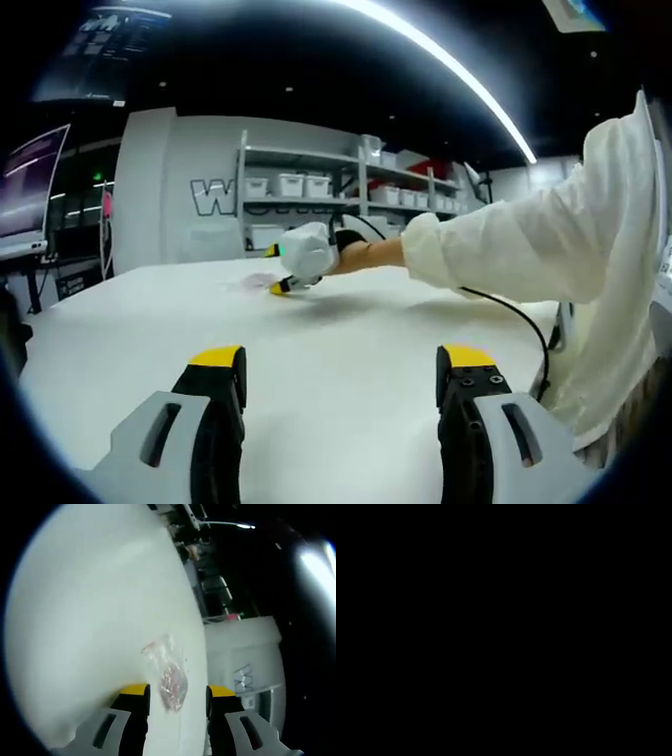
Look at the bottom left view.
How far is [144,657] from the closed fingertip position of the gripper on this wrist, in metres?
0.06

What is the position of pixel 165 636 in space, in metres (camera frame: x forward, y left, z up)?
(0.199, 0.017, -0.003)

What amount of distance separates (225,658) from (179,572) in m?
2.15

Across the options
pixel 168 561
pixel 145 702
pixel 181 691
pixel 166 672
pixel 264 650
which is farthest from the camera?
pixel 264 650

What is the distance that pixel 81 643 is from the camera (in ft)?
0.20

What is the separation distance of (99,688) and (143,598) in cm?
12.6

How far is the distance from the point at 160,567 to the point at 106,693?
0.25 m

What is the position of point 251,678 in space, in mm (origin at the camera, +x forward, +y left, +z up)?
(1744, -1555, -895)

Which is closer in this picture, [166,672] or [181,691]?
[166,672]

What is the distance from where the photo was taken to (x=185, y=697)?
251 millimetres

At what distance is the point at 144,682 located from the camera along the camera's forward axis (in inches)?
4.78

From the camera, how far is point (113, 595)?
95 mm

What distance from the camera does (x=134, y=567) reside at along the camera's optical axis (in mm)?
130

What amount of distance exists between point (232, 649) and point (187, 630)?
2173 millimetres

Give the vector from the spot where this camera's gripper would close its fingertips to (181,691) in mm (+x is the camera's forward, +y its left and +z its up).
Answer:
(103, -3, -74)

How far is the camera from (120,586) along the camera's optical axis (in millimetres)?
106

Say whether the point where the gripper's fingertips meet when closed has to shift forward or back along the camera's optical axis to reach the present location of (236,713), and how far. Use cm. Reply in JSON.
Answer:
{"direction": "back", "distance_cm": 7.7}

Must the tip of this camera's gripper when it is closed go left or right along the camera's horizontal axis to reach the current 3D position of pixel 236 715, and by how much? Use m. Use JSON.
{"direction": "right", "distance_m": 0.028}

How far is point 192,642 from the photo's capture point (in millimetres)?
416

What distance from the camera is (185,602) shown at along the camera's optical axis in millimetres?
395

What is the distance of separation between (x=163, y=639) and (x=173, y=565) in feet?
0.93

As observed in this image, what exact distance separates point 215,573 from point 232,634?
198.6 cm

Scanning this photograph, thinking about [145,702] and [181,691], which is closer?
[145,702]

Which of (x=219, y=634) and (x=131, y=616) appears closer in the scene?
(x=131, y=616)

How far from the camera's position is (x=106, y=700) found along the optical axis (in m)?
0.07

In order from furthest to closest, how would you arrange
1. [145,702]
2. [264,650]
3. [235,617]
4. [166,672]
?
[235,617]
[264,650]
[166,672]
[145,702]

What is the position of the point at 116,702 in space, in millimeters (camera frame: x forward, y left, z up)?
(62, 43, -51)
